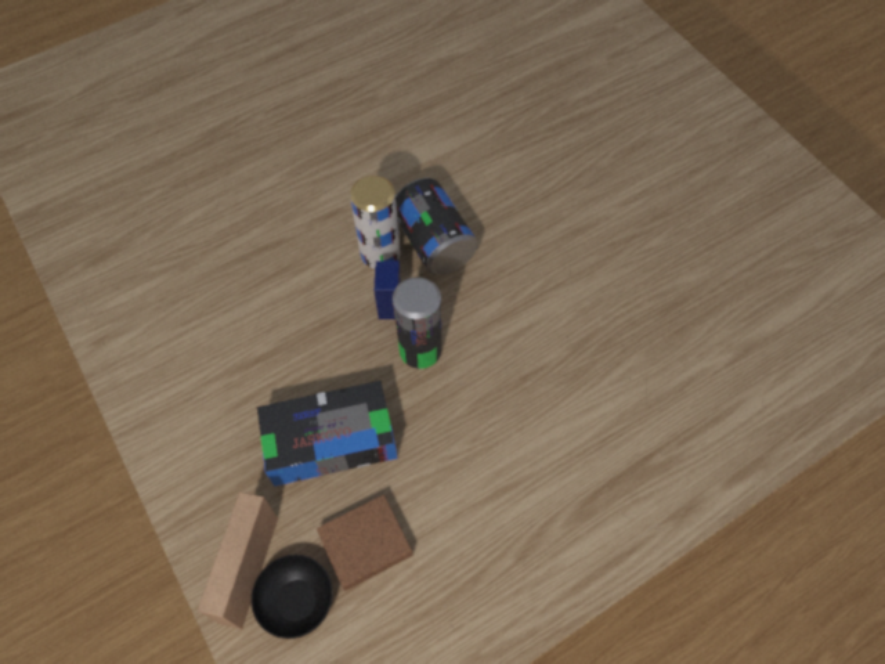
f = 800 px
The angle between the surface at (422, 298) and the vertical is 90 deg.
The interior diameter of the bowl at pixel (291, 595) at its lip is 0.082m.
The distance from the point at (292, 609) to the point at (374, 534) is 0.115m.
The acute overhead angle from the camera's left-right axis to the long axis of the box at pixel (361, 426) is 13 deg.
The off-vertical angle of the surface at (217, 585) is 90 deg.
